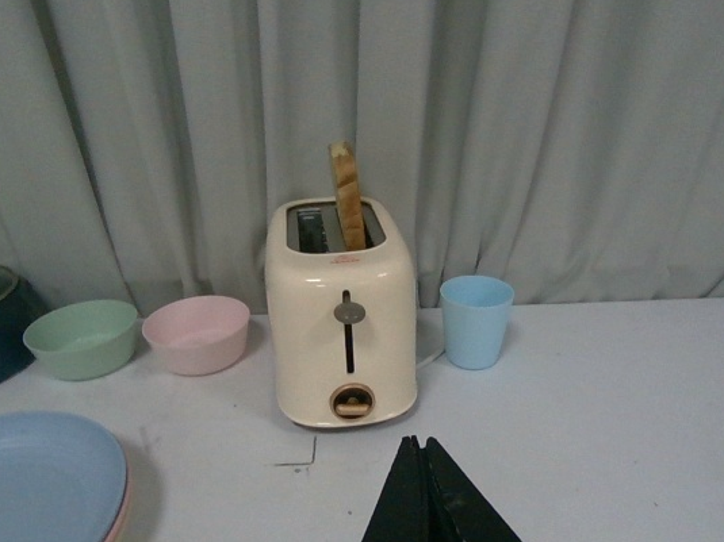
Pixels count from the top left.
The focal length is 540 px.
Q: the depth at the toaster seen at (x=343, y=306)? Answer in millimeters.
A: 414 mm.
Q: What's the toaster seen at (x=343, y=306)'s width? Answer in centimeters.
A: 12.4 cm.
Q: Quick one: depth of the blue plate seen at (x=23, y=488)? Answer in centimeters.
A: 43.7 cm.
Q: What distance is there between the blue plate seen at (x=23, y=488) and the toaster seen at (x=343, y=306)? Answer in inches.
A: 11.9 in.
